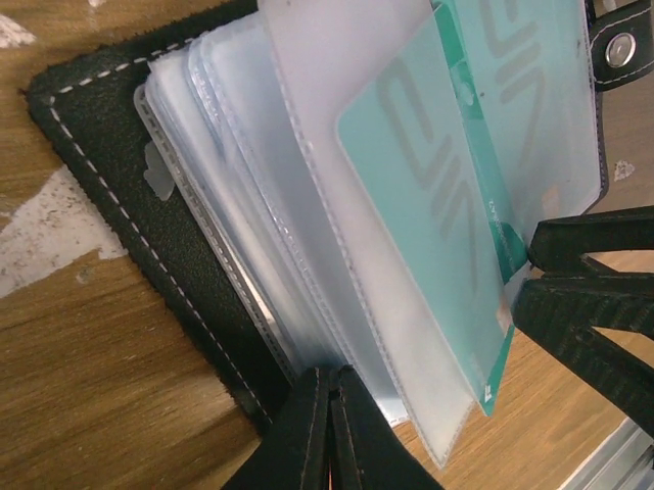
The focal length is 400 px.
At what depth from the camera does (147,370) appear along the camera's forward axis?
3.10 inches

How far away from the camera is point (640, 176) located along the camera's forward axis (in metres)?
0.18

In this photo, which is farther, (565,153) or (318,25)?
(565,153)

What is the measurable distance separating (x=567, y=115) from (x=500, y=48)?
0.127 ft

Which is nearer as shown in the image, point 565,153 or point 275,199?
point 275,199

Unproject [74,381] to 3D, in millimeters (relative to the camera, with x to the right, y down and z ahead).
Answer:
(-46, 24, 72)

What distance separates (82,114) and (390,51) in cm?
5.5

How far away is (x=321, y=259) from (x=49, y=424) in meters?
0.06

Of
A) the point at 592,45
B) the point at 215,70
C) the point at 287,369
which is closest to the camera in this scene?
the point at 215,70

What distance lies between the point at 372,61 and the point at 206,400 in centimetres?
7.7

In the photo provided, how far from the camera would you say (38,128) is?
64 millimetres

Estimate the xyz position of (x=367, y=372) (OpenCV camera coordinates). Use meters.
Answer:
(0.010, 0.029, 0.095)

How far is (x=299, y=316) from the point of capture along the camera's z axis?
8.7cm

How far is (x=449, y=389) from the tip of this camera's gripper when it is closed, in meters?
0.03

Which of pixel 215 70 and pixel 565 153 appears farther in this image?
pixel 565 153

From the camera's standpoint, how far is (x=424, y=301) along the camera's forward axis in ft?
0.31

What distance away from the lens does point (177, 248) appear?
0.247ft

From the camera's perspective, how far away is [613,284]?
0.294 feet

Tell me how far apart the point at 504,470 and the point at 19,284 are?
17.3 cm

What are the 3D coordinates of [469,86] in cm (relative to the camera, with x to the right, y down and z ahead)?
(3.4, -3.9, 9.5)

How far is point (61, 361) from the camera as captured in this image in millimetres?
71

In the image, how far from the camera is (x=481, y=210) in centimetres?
10.5

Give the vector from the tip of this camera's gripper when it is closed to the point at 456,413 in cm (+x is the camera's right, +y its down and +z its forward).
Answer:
(3.3, 0.9, 0.8)

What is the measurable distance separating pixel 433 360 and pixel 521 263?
48mm

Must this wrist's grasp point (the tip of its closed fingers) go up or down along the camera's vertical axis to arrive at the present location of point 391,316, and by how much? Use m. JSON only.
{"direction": "up", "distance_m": 0.020}

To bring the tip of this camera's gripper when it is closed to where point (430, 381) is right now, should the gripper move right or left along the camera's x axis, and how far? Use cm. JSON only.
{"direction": "right", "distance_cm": 2.5}

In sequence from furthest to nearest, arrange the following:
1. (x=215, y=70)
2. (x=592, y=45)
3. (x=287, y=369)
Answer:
(x=592, y=45) > (x=287, y=369) > (x=215, y=70)
